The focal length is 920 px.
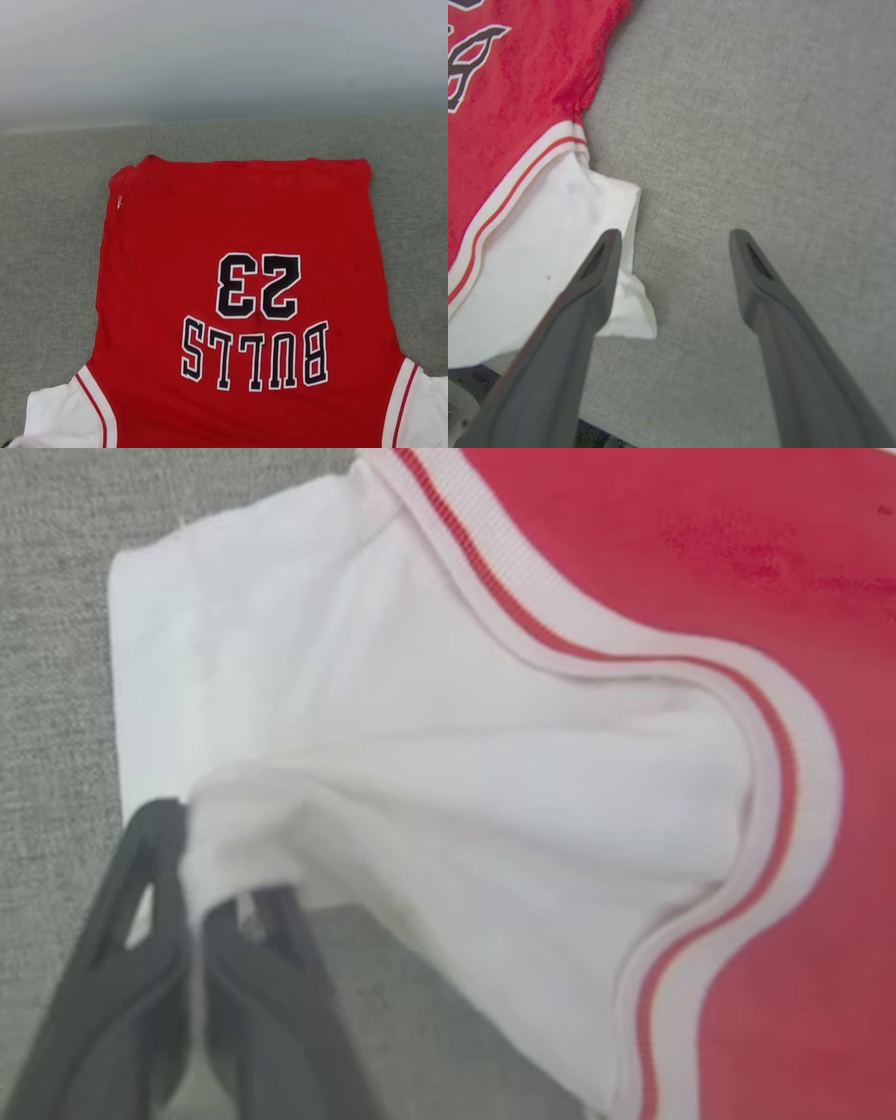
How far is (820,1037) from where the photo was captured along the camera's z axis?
0.563ft

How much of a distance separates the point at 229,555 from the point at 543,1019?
97 millimetres

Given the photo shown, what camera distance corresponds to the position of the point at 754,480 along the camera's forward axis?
193 mm

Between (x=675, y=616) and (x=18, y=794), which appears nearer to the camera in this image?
(x=18, y=794)

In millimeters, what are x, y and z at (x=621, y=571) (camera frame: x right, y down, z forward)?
(31, -40, 178)

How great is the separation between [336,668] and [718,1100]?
0.097 meters

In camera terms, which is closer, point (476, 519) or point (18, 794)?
point (18, 794)

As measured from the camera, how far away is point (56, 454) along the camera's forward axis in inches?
6.24

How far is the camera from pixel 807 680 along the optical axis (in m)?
0.176

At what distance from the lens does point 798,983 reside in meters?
0.170

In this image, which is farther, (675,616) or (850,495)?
(850,495)

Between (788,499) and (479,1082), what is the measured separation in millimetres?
127

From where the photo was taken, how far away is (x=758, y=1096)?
0.554 feet

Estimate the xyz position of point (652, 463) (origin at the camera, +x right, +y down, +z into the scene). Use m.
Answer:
(0.039, -0.063, 0.188)

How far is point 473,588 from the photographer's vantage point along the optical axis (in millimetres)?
168

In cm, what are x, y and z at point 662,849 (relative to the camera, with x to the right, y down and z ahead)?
(3.3, 1.0, 15.7)

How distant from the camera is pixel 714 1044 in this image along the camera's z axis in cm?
16.6

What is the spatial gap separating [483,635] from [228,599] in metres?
0.046

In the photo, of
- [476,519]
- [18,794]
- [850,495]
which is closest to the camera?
[18,794]

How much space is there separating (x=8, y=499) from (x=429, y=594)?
3.13 inches

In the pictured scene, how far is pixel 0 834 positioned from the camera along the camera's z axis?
0.140 m

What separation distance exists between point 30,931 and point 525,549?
0.111 meters

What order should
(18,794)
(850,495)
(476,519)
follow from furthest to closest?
(850,495)
(476,519)
(18,794)
